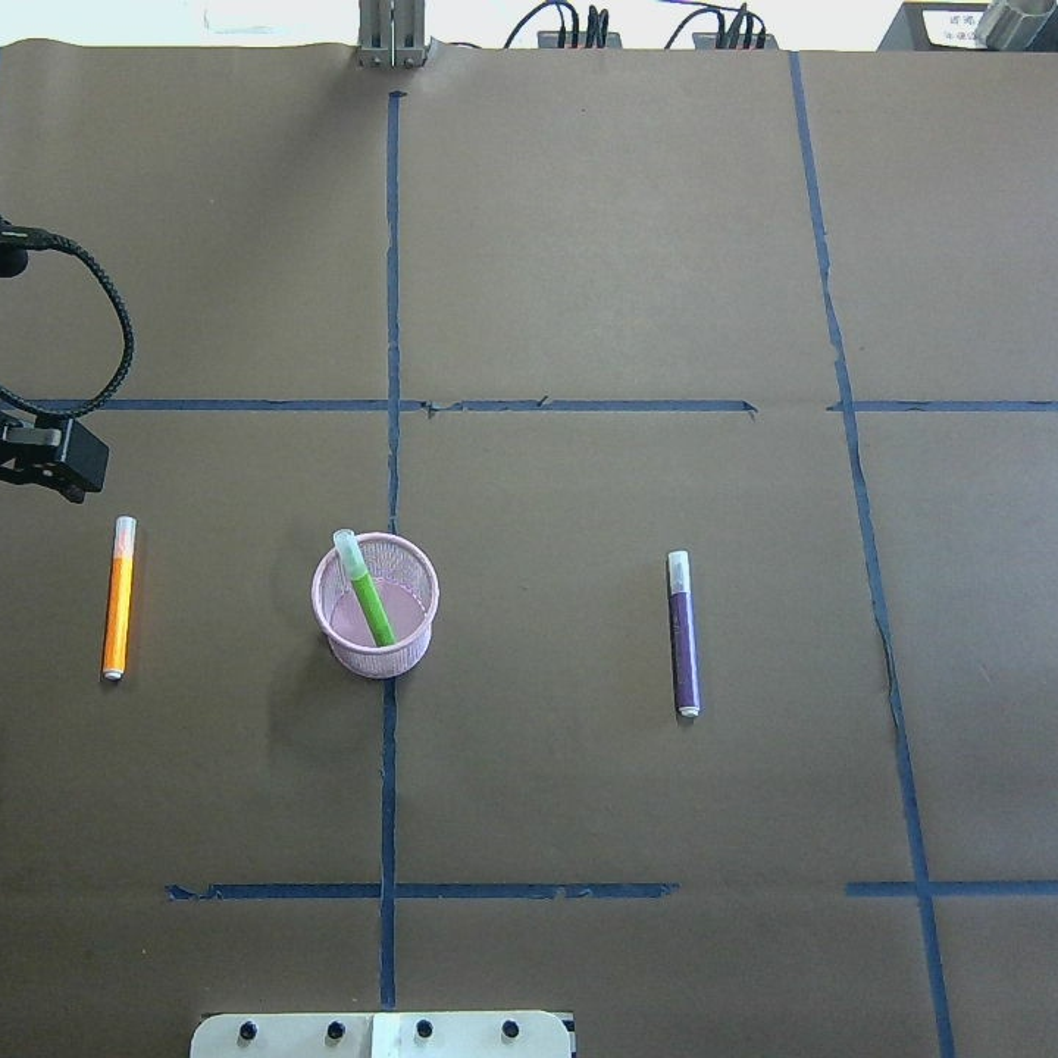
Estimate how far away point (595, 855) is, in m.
0.765
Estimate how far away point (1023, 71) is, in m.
1.030
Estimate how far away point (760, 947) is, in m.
0.744
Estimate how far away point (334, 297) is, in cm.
93.6
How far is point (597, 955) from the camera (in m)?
0.740
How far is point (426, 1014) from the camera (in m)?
0.712
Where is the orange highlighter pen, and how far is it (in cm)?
(115, 656), 80.9 cm
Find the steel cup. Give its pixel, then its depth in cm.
(1005, 25), 107.6 cm
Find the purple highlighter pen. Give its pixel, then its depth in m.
(679, 570), 0.839 m
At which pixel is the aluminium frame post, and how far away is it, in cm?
(391, 33), 99.3 cm
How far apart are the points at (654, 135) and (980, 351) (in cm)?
36.4
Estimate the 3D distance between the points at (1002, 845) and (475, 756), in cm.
40.1
